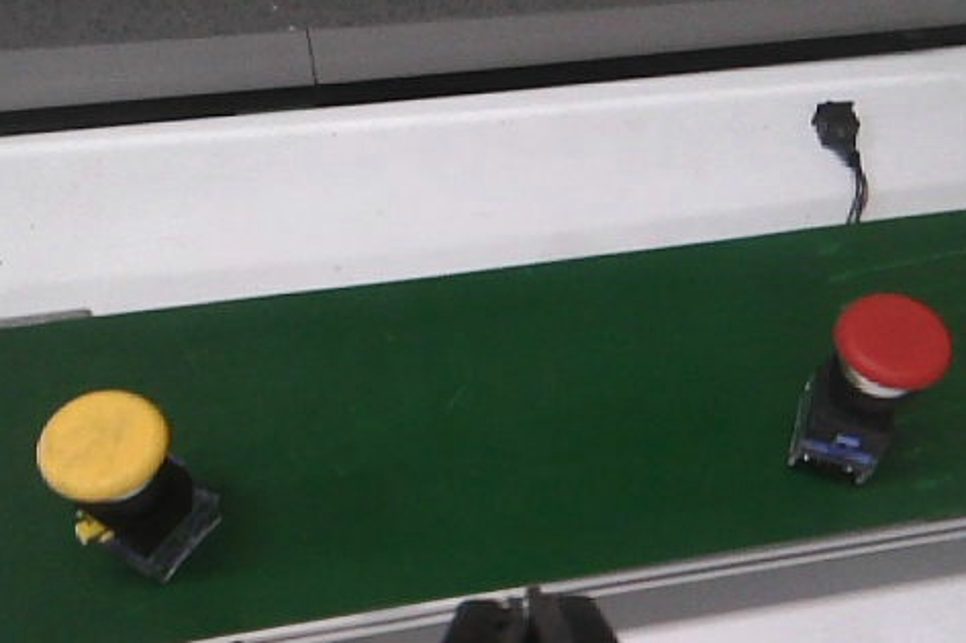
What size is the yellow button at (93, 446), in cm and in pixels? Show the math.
Actual size ≈ 3.9 cm
Endpoints: (37, 446), (168, 446)
Size in the image = 168 - 37 = 131 px
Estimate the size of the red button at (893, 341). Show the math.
Actual size ≈ 3.8 cm
Endpoints: (836, 341), (950, 341)
Size in the image = 950 - 836 = 114 px
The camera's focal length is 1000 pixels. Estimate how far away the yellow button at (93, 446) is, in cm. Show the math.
Distance from the camera = focal length * actual size / size in the image = 1000 * 3.9 / 131 = 29.8 cm
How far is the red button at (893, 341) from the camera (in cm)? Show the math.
Distance from the camera = focal length * actual size / size in the image = 1000 * 3.8 / 114 = 33.3 cm
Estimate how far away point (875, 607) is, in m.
0.436
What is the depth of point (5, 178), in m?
0.534
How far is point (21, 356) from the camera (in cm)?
40.1
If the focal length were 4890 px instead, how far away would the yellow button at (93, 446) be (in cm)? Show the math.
Distance from the camera = focal length * actual size / size in the image = 4890 * 3.9 / 131 = 145.6 cm
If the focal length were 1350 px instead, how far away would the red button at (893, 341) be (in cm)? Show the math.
Distance from the camera = focal length * actual size / size in the image = 1350 * 3.8 / 114 = 45.0 cm
